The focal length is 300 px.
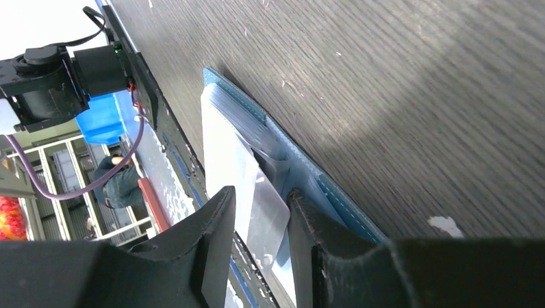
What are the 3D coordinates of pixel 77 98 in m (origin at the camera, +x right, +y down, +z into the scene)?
(-0.253, -0.072, 0.376)

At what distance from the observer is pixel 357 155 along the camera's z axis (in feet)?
0.35

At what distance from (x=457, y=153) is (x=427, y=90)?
1.8 centimetres

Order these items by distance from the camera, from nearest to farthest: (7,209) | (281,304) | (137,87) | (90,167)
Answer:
1. (281,304)
2. (137,87)
3. (7,209)
4. (90,167)

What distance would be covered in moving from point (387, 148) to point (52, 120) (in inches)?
16.09

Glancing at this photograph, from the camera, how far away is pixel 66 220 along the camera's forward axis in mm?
3655

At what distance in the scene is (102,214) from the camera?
3.72 m

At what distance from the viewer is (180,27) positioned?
214 mm

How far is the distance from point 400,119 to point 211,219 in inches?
2.62

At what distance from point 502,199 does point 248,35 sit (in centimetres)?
11.9

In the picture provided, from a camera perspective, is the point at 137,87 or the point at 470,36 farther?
the point at 137,87

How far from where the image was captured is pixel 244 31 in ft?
0.47

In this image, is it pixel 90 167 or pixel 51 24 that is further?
pixel 90 167

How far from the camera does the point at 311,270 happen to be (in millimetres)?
71

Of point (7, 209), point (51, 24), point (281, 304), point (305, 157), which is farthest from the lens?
point (7, 209)

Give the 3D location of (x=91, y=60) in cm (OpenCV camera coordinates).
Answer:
(-23.1, -11.9, 37.1)

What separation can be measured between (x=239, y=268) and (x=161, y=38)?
0.777 feet

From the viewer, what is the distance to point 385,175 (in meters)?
0.10

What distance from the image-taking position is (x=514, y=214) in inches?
2.79

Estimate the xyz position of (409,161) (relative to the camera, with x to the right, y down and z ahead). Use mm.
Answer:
(41, 2, 90)

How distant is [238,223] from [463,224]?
0.392 feet

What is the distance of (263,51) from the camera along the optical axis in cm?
13.6

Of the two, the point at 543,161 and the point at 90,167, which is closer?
the point at 543,161
